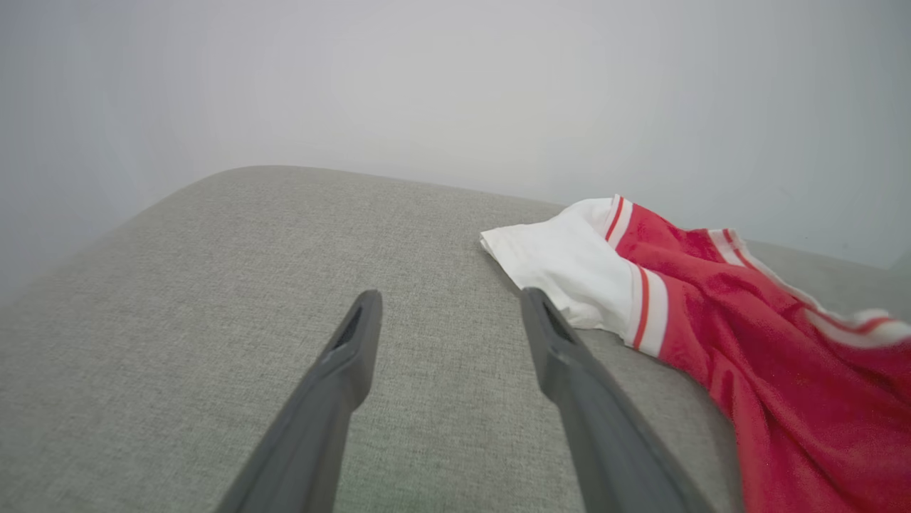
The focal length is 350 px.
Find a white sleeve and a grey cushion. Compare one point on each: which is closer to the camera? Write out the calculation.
White sleeve: at (555, 255), depth ≈ 23.0 cm
Grey cushion: at (162, 339), depth ≈ 19.6 cm
Depths: 19.6 < 23.0
Answer: grey cushion
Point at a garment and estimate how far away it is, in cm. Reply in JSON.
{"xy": [801, 371], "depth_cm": 17.3}
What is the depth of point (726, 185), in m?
0.50
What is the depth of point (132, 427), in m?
0.15
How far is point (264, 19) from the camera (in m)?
0.45
